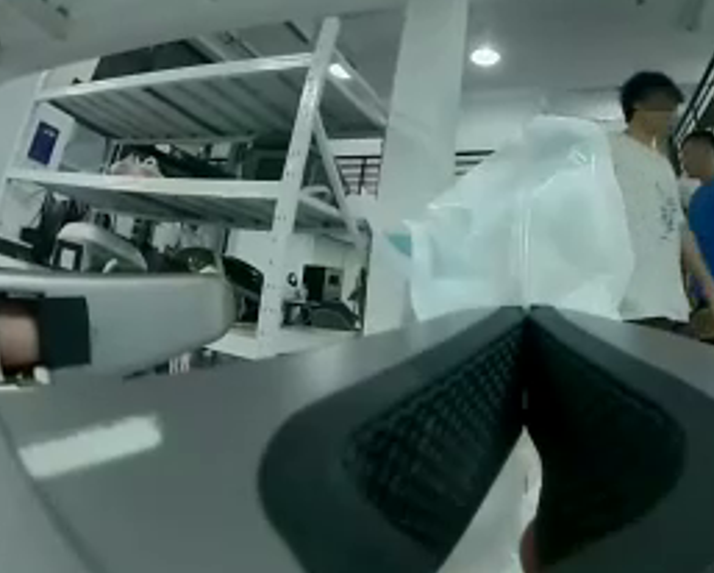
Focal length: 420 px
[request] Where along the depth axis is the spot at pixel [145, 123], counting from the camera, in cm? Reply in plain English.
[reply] The distance from the camera to the spot at pixel [145, 123] is 219.8 centimeters.
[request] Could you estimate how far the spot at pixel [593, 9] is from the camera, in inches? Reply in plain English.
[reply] In camera coordinates, the spot at pixel [593, 9] has a depth of 181.1 inches.
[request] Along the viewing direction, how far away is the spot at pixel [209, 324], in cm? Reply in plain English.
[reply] The camera is separated from the spot at pixel [209, 324] by 15.9 centimeters.
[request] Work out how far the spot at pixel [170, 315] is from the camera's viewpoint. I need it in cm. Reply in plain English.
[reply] The spot at pixel [170, 315] appears at a camera distance of 14.7 centimeters.
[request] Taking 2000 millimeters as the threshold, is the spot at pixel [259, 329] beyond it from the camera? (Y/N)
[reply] N
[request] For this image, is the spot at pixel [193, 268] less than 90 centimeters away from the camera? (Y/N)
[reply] N
